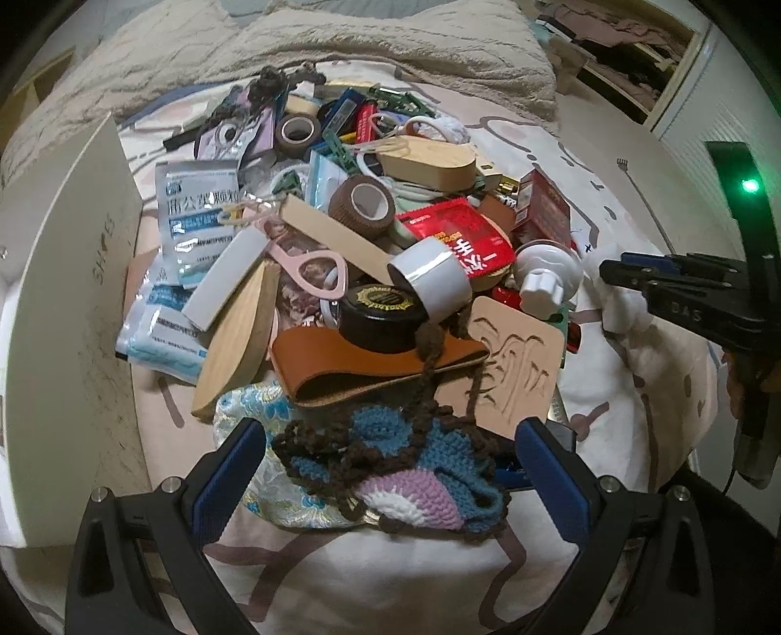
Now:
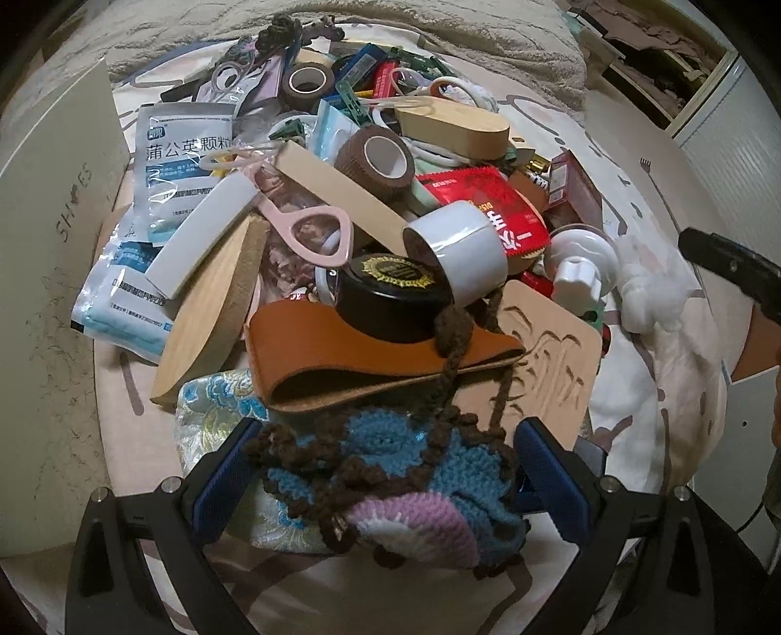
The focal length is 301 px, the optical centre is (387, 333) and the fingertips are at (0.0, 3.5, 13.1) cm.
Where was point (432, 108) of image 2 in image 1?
[408, 148]
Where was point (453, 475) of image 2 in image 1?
[436, 455]
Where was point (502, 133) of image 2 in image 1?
[468, 166]
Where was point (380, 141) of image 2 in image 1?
[365, 188]
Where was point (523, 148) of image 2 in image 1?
[491, 174]
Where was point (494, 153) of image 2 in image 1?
[463, 184]
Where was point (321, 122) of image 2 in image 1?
[314, 172]
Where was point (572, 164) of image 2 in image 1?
[537, 182]
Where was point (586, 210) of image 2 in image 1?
[551, 224]
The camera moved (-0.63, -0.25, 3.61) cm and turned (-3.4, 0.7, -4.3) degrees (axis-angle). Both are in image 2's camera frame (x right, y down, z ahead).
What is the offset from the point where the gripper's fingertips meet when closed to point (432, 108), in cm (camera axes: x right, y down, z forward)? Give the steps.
Same point in image 1: (408, 148)
Lens distortion: too large to triangulate
Depth by eye ≈ 16.0 cm
Right of the camera ≈ 3.1 cm
Down from the camera ≈ -15.2 cm
From the fingertips = (right, down, depth) - fingertips = (3.1, -15.2, 16.0) - (0.0, 3.5, 13.1) = (3.1, -18.7, 2.9) cm
Between the fingers? no
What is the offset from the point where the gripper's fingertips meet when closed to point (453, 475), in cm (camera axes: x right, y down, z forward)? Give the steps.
Same point in image 1: (436, 455)
Lens distortion: too large to triangulate
Depth by eye ≈ 9.1 cm
Right of the camera ≈ 2.2 cm
Down from the camera ≈ 4.8 cm
From the fingertips = (right, down, depth) - fingertips = (2.2, 4.8, 9.1) - (0.0, 3.5, 13.1) = (2.2, 1.3, -4.0) cm
Between the fingers? maybe
